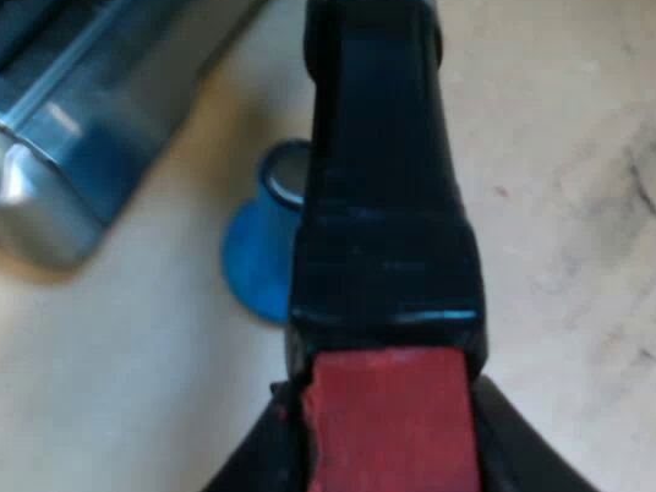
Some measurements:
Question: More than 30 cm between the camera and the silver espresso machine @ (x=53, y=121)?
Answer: no

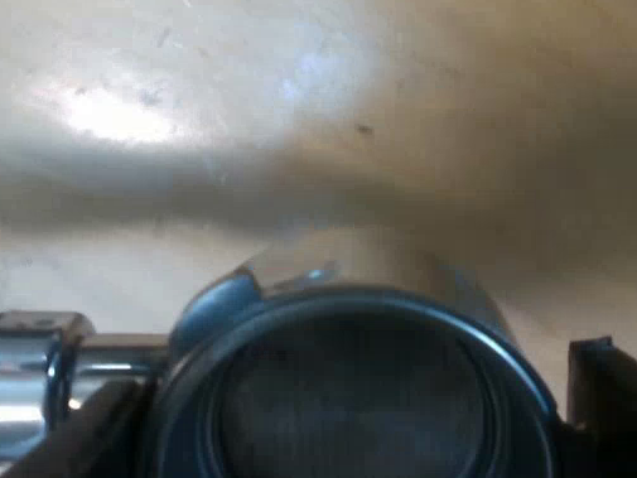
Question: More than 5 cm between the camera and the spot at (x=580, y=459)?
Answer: yes

